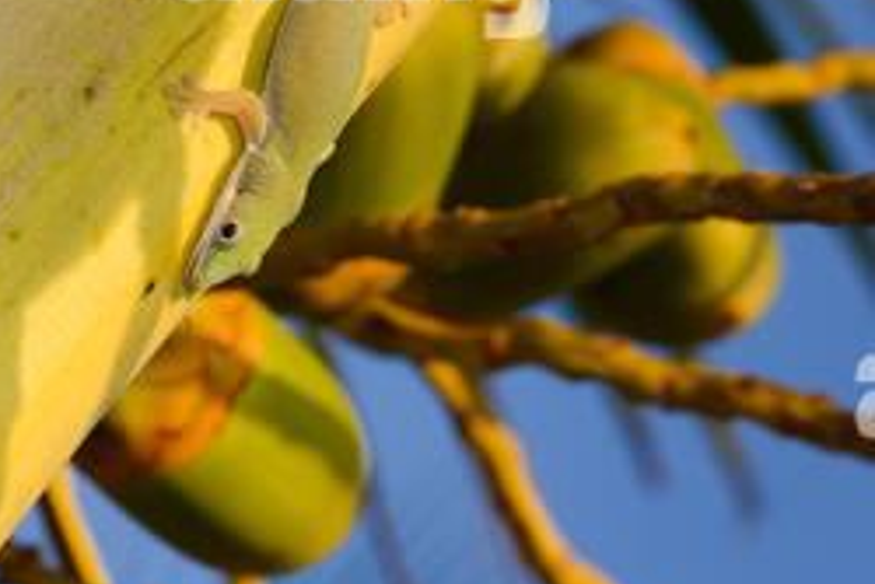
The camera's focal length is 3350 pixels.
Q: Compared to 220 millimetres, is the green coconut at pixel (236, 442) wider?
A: Nope.
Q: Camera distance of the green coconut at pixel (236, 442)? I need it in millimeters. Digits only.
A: 1146
